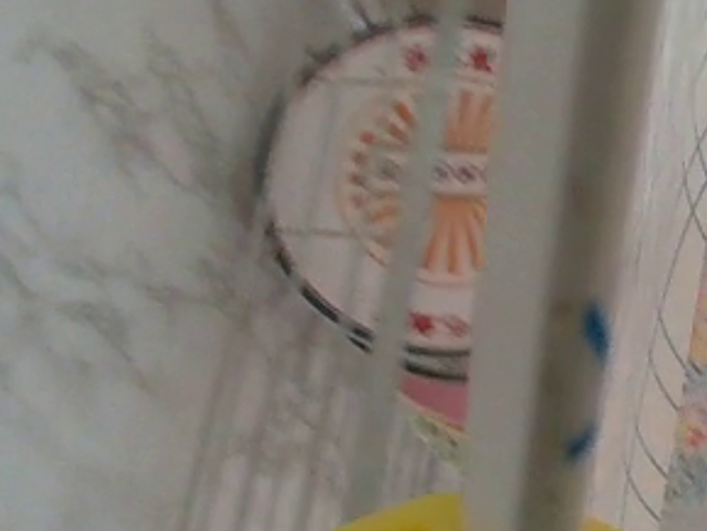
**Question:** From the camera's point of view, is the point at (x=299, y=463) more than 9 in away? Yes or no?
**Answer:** Yes

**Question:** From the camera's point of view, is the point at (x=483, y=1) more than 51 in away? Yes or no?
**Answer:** No

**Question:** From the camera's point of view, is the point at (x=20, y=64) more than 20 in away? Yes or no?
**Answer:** No

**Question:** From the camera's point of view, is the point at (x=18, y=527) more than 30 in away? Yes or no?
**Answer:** No

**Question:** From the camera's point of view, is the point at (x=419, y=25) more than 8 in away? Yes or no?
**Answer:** Yes

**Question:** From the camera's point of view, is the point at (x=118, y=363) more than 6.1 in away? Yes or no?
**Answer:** Yes

